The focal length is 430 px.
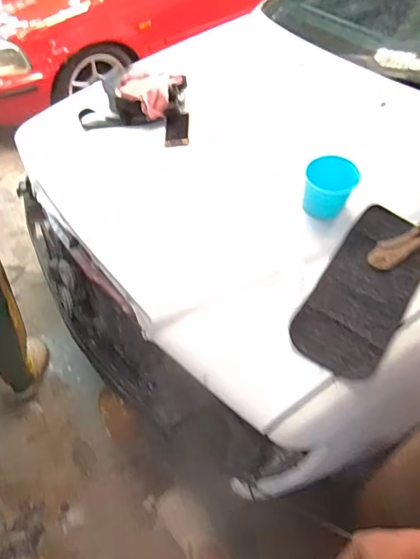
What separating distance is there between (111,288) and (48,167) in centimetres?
53.3

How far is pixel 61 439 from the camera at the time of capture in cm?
149.1

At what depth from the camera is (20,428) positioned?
1490 mm

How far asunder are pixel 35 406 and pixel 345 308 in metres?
1.19

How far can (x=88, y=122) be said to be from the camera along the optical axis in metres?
1.39

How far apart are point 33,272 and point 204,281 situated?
1.31 m

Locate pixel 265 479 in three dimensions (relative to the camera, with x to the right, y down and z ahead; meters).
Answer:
(0.120, 0.453, 0.978)

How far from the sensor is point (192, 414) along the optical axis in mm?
1154

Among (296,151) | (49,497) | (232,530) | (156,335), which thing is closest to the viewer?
(156,335)

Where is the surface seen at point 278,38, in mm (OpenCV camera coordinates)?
(228, -822, 1477)

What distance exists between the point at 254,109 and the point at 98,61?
1567 mm

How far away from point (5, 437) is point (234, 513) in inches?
34.42

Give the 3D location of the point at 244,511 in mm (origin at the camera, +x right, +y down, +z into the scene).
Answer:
(82, 582, 1078)

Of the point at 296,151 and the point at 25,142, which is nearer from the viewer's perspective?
the point at 296,151

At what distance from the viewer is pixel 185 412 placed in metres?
1.15

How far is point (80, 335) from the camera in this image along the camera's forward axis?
1.31 m

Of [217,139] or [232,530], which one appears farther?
[217,139]

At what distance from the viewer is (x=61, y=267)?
120.4 cm

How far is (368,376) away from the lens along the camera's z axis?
2.962 feet

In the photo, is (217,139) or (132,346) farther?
(217,139)

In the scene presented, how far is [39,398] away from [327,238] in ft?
3.93

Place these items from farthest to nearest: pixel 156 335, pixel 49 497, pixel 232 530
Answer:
pixel 49 497, pixel 232 530, pixel 156 335

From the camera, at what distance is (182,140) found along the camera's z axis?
4.120 feet
